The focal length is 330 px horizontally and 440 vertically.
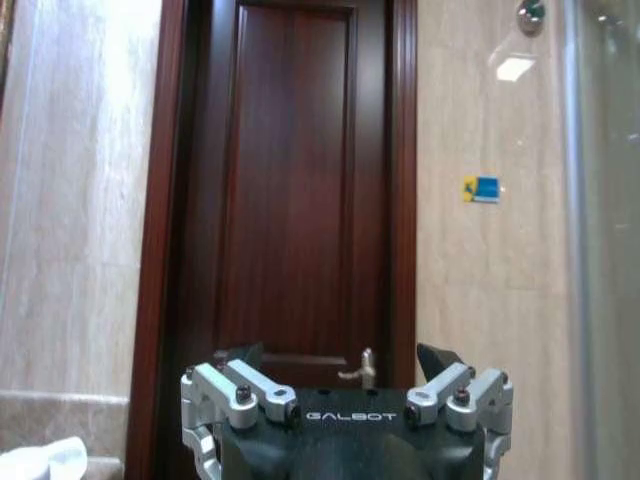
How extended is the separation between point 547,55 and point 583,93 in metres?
0.146

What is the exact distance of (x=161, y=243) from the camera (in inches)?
36.26

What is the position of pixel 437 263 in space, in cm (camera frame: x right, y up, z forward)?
(34.2, -4.6, 97.5)

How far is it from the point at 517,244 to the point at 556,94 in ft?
1.309

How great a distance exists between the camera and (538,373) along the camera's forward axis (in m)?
0.950

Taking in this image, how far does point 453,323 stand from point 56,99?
50.48 inches

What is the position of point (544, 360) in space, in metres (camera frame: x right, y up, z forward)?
(0.656, -0.262, 0.955)

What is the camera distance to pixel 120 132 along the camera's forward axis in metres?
0.965

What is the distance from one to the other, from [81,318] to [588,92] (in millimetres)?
1579

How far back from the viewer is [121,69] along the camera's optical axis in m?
0.979

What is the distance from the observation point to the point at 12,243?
916 millimetres

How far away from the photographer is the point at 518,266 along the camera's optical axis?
982mm

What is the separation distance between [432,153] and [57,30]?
3.861 ft

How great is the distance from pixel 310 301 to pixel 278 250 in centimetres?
16.1

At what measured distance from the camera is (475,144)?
1.016 meters

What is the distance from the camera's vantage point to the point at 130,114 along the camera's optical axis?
971 mm

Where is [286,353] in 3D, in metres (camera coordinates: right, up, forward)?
(-0.117, -0.260, 1.019)

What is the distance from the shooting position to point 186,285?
102.4cm
